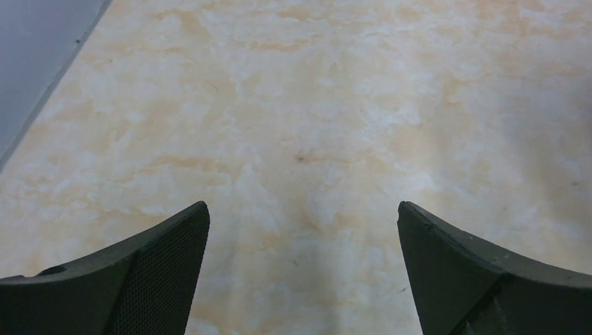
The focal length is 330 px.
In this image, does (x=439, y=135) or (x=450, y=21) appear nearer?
(x=439, y=135)

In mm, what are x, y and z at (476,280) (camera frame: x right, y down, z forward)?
(46, 29, 80)

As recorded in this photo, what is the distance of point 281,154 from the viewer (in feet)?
0.87

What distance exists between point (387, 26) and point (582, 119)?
19.6cm

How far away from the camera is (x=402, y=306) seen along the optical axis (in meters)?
0.21

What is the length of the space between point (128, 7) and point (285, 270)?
339mm

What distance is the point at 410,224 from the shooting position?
13.0cm

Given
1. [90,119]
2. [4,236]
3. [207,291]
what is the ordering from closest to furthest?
[207,291]
[4,236]
[90,119]

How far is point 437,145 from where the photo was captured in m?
0.27

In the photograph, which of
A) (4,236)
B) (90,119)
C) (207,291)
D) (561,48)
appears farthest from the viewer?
(561,48)

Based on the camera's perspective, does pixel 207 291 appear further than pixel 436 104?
No

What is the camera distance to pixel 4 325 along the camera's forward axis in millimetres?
52

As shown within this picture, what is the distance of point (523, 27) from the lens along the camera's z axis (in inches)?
13.06

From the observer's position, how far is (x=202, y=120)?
0.28 meters

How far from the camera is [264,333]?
0.20 meters

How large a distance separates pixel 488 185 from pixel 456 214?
1.52 inches

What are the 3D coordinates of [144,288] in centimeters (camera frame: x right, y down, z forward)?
(-4.2, 3.3, 9.0)

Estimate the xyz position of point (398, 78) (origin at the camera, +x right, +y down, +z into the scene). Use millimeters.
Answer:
(96, -84, 302)

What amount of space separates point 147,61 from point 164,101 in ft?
0.19

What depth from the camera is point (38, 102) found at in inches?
12.51

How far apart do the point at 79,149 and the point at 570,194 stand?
0.40 m

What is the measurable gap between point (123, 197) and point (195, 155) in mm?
62

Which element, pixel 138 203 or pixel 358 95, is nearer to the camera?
pixel 138 203
